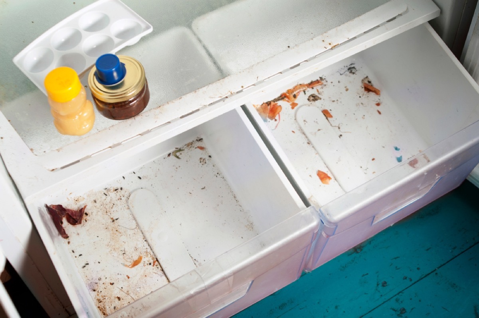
Prompt: Planning a pinch grasp on the gold metal jar lid at x=122, y=86: how wide is it? A rough figure will do.
Response: 0.07 m

Prompt: How far should the jaws open to grab the yellow plastic lid at x=62, y=84? A rough figure will do.
Response: I'd estimate 0.04 m.

Prompt: Could a parallel gripper set to 0.03 m close around the plastic jar with yellow lid at x=69, y=102? Write 1 for yes and 0 for no.
Response: 0

Prompt: Does a 0.13 m opening suffice to grasp the jar of brown spread at x=119, y=86 across its width? Write 1 for yes and 0 for no.
Response: 1

Prompt: The dried brown food scrap at x=66, y=213 width? A rough figure will do.
Response: It measures about 0.04 m.

